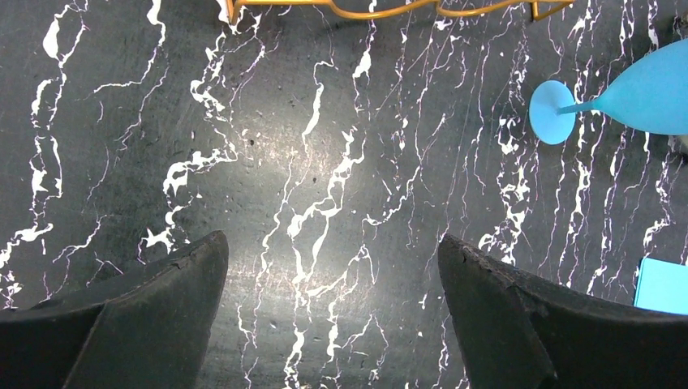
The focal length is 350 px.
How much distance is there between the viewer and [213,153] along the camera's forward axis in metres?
0.288

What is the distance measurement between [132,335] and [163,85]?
0.243 metres

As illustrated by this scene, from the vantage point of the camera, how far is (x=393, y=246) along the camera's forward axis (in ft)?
1.147

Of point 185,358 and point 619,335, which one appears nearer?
point 619,335

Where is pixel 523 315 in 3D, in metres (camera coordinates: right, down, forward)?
(0.043, 0.027, 0.080)

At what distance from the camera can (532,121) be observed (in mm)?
402

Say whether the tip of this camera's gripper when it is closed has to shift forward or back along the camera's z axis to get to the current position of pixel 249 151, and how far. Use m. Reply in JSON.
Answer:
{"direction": "forward", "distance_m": 0.148}

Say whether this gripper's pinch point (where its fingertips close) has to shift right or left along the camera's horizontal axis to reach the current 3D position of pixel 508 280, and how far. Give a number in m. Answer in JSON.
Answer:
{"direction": "right", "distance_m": 0.047}

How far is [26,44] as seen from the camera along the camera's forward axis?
0.242 m

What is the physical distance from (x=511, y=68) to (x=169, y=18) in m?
0.346

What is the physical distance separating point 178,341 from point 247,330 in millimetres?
217

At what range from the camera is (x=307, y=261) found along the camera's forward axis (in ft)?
1.052

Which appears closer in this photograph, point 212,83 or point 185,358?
point 185,358

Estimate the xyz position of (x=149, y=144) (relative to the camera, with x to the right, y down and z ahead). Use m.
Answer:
(-0.147, -0.042, 0.272)

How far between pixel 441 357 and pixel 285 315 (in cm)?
18.3

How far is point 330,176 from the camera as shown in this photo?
0.323 meters

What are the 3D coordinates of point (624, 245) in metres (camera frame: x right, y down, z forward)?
(0.390, 0.064, 0.471)

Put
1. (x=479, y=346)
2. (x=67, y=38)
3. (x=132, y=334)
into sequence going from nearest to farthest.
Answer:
(x=132, y=334), (x=479, y=346), (x=67, y=38)

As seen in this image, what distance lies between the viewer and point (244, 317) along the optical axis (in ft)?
0.998

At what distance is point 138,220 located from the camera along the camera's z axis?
272 mm

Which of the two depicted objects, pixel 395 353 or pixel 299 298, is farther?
pixel 395 353

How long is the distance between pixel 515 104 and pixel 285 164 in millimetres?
271

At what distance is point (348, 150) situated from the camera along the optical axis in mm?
328

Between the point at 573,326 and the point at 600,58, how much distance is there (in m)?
0.513

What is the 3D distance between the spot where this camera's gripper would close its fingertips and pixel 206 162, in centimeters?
17.9

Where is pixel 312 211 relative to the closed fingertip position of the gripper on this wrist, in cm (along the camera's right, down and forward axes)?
(-2.0, -0.6, 17.0)

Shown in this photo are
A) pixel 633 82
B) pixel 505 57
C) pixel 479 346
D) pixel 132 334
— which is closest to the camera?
pixel 132 334
